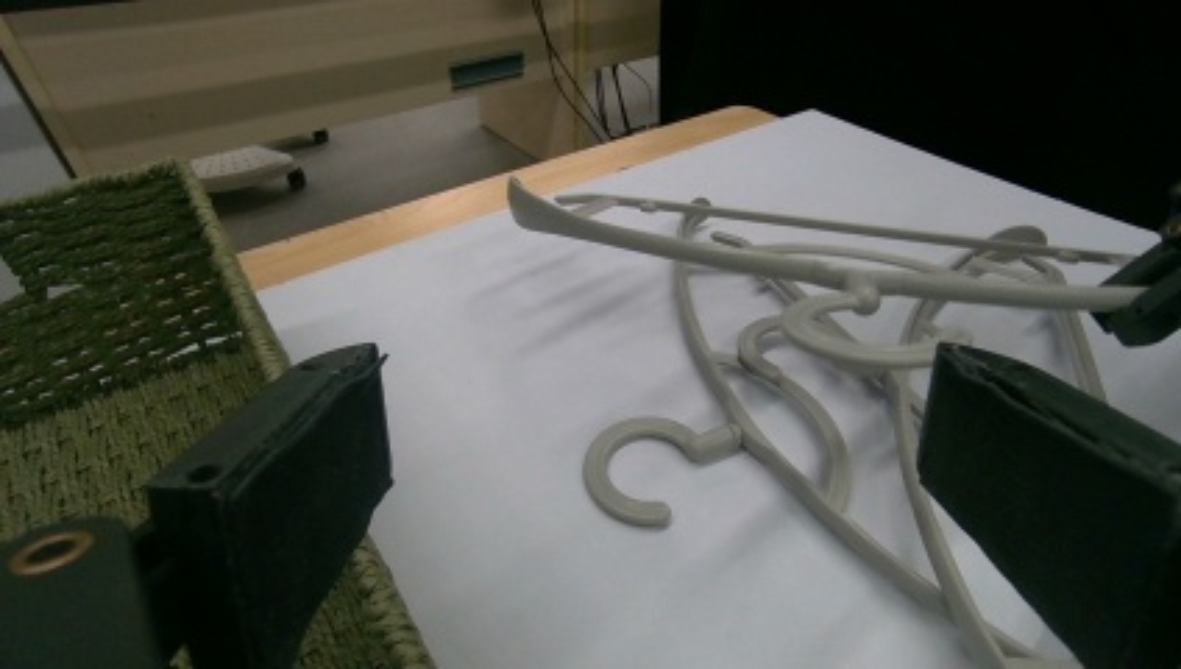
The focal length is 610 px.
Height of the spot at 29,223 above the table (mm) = 104
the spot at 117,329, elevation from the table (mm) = 39
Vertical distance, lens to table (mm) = 249
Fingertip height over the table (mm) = 170
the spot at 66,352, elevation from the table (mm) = 36
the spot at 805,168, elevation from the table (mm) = 0
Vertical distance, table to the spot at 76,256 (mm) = 83
